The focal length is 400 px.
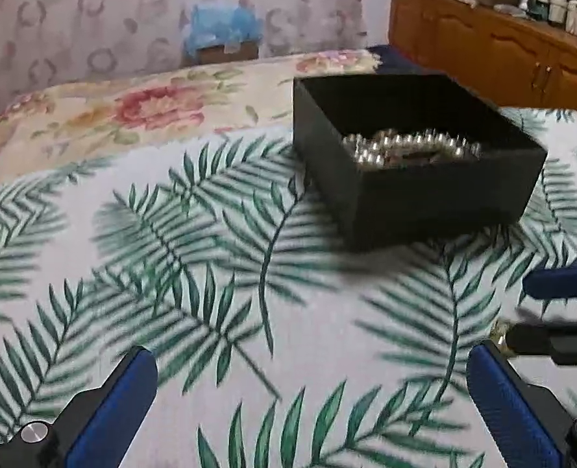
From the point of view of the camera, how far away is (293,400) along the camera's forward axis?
15.5 centimetres

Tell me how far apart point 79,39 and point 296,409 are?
81.75 inches

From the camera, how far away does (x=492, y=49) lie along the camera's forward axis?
4.621 feet

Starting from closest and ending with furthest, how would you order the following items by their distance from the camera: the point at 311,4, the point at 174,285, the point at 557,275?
the point at 557,275, the point at 174,285, the point at 311,4

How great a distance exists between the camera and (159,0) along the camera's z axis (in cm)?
164.9

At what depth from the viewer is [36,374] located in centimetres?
15.8

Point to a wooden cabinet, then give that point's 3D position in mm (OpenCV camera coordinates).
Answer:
(541, 56), at (946, -683, 1180)

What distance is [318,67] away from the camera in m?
1.267

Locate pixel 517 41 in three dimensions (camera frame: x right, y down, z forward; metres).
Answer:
(0.903, -0.778, 1.271)

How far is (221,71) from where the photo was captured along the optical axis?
4.042 ft

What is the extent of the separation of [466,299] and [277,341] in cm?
10.0

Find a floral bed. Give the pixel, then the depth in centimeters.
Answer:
(158, 107), 105.2 centimeters

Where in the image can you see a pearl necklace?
(411, 143)

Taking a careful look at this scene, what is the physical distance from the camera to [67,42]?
1.596 metres

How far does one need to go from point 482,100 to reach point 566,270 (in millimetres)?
147

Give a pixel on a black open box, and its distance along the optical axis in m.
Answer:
(418,192), 0.194 m

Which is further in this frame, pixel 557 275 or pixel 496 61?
pixel 496 61

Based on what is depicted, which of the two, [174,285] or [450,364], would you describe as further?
[174,285]

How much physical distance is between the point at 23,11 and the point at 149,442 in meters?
2.121

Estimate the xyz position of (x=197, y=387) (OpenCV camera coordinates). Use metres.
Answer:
(-0.039, 0.065, 0.159)

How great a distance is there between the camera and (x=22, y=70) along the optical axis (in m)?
1.582
